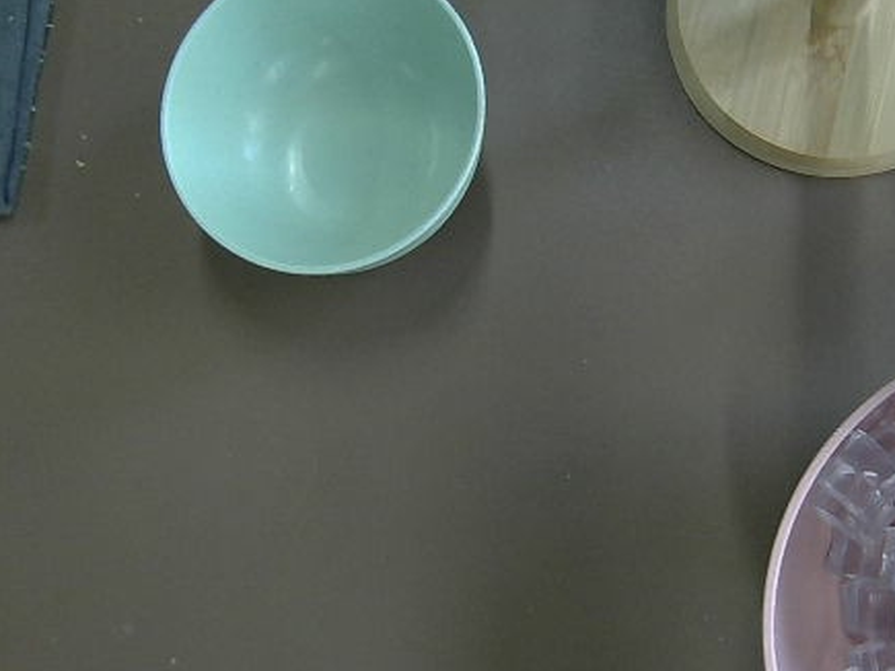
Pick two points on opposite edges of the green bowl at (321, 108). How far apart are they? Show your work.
Actual size ≈ 13.4 cm
Edges: (161, 113), (484, 113)
Apparent size = 484 − 161 = 323 px
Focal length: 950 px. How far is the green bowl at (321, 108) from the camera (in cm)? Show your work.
Distance = focal length × actual size ÷ apparent size = 950 × 13.4 ÷ 323 = 39.4 cm
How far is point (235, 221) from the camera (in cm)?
39.9
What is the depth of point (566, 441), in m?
0.416
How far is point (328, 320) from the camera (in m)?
0.432
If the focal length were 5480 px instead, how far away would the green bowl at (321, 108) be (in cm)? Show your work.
Distance = focal length × actual size ÷ apparent size = 5480 × 13.4 ÷ 323 = 227.3 cm
